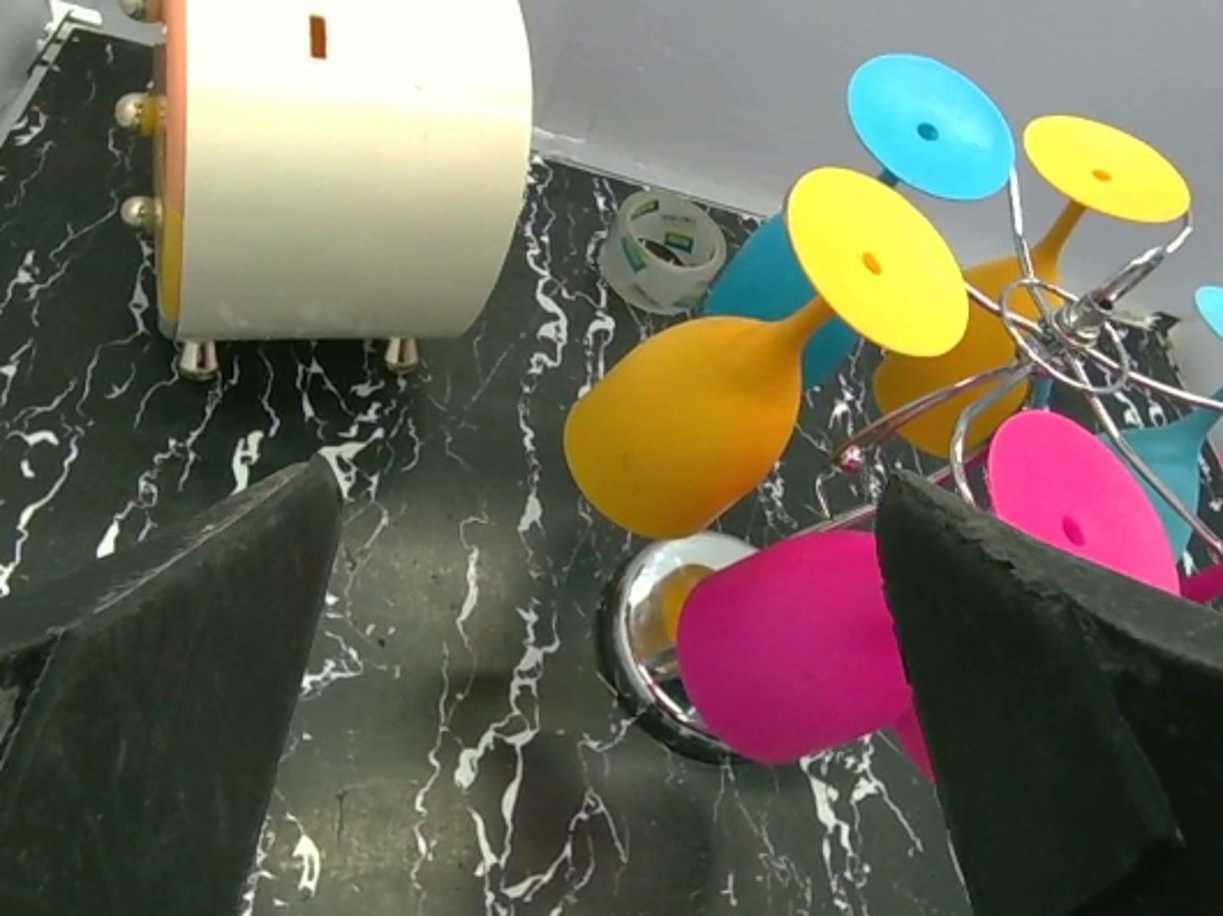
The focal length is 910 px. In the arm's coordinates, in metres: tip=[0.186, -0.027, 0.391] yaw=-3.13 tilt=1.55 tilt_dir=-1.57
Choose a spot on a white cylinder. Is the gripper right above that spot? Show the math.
White cylinder: pixel (345, 72)
Where the gripper would land: (314, 873)
Offset right in the picture ≈ -0.075 m (measured parallel to the ground, though from here the point appears right of the landing spot)
Offset up in the picture ≈ 0.289 m
Picture right, in the arm's axes = (cos(yaw), sin(yaw)) = (cos(-3.13), sin(-3.13)) = (-1.000, -0.012)
Picture up, in the arm's axes = (-sin(yaw), cos(yaw)) = (0.012, -1.000)
Move = offset right · picture right + offset up · picture up = -0.075 · (-1.000, -0.012) + 0.289 · (0.012, -1.000) = (0.078, -0.288) m
Goal = tip + move = (0.186, -0.027) + (0.078, -0.288) = (0.264, -0.315) m
Distance to move = √(0.078² + (-0.288)²) = 0.298 m
Lined up (within 0.02 m)? 0.298 ≥ 0.02, so no
